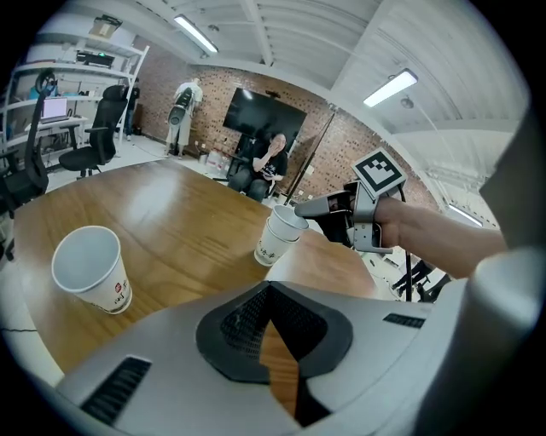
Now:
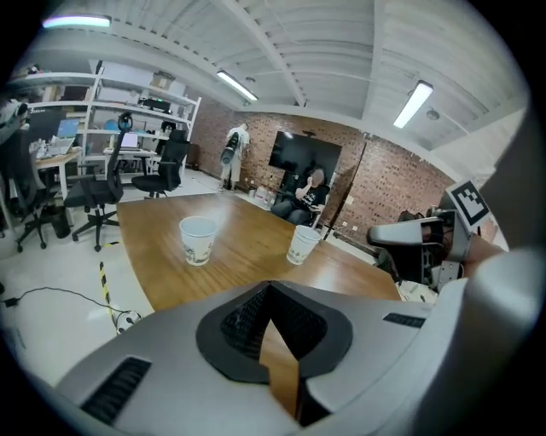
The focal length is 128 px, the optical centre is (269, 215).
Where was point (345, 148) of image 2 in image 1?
[309, 116]
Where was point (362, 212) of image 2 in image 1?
[318, 182]
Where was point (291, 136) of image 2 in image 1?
[251, 97]
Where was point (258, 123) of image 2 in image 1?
[215, 79]
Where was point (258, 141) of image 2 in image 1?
[212, 99]
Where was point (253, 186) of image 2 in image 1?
[205, 151]
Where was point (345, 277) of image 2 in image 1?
[321, 264]
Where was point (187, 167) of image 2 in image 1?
[126, 132]
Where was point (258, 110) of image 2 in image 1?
[216, 64]
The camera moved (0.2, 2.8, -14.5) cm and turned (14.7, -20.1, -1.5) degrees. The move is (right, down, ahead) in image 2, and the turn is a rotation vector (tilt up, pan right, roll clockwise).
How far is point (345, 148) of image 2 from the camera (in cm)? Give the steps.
Match in image 1: (309, 116)
Lens distortion: too large to triangulate
Depth ~ 240.3 cm
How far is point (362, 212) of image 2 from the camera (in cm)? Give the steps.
Match in image 1: (318, 182)
Lens distortion: too large to triangulate
Depth ~ 246.2 cm
